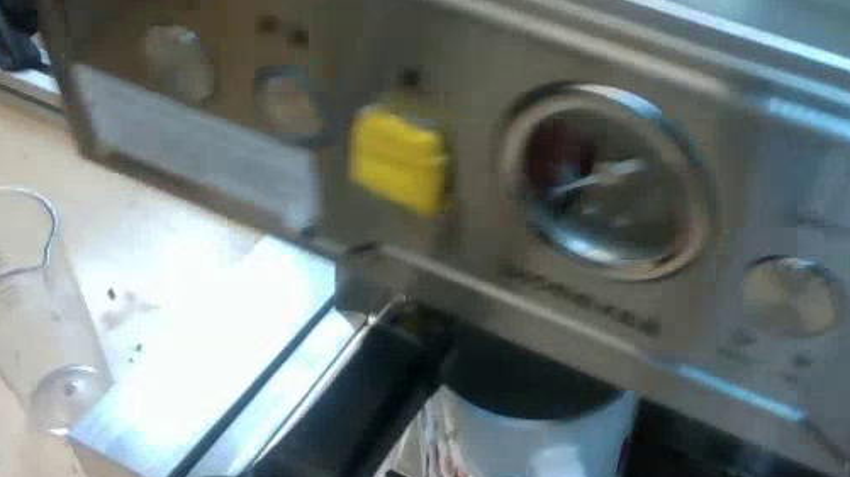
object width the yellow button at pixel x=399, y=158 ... 23 mm.
